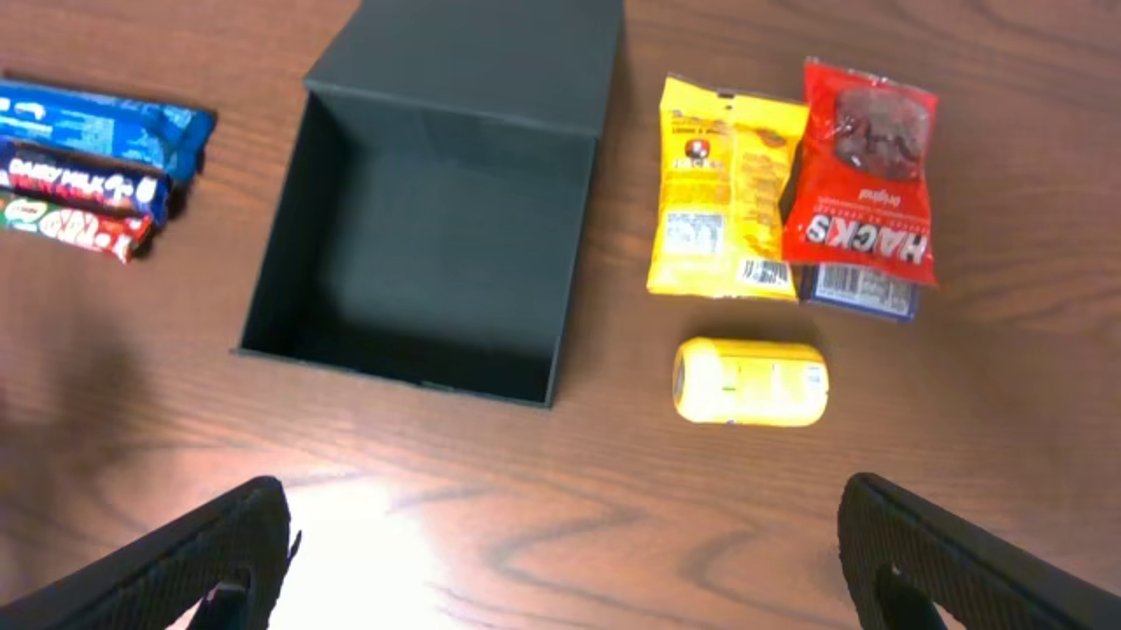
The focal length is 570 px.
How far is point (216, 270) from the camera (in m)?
0.433
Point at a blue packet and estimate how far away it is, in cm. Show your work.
Pixel: (850, 287)
Opposite edges: (802, 277), (917, 301)
Apparent size = sqrt((917 - 802)^2 + (301 - 277)^2) = 117 px
Actual size: about 8.3 cm
Depth = focal length * actual size / apparent size = 570 * 8.3 / 117 = 40.4 cm
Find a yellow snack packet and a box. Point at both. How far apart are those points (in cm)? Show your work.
Yellow snack packet: at (729, 132), depth: about 42.4 cm
Box: at (414, 282), depth: about 43.2 cm
Difference in the image plane: about 26.3 cm
Depth difference = 43.2 - 42.4 = 0.8 cm
Distance = sqrt(difference in the image plane^2 + depth difference^2) = sqrt(26.3^2 + 0.8^2) = 26.3 cm
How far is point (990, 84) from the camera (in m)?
0.466
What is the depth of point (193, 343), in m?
0.423
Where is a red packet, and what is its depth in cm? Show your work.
Pixel: (859, 224)
Opposite edges: (802, 163), (923, 179)
Apparent size = sqrt((923 - 802)^2 + (179 - 163)^2) = 122 px
Actual size: about 8.9 cm
Depth = focal length * actual size / apparent size = 570 * 8.9 / 122 = 41.6 cm
